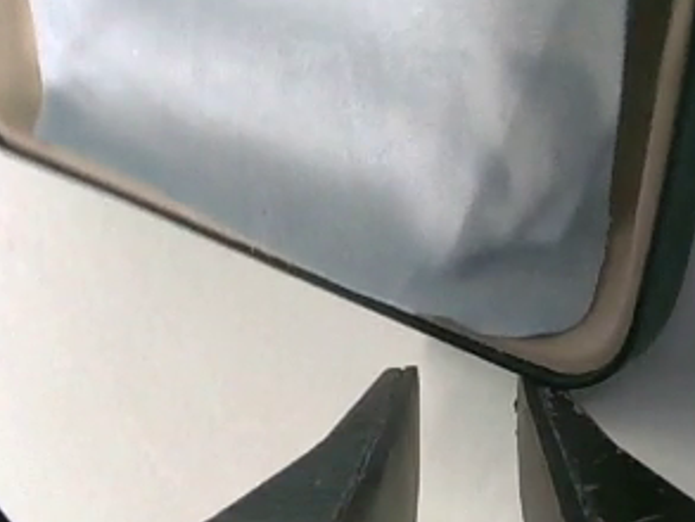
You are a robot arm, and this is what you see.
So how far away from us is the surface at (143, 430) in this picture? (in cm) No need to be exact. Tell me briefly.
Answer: Approximately 23 centimeters.
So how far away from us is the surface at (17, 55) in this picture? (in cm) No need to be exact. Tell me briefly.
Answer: Approximately 21 centimeters.
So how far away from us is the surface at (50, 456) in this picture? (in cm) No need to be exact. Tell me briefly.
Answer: Approximately 27 centimeters.
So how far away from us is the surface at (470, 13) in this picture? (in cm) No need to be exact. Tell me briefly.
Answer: Approximately 14 centimeters.
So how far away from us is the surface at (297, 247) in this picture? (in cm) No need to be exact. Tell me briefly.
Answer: Approximately 18 centimeters.
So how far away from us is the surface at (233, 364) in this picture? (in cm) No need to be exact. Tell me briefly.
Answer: Approximately 20 centimeters.
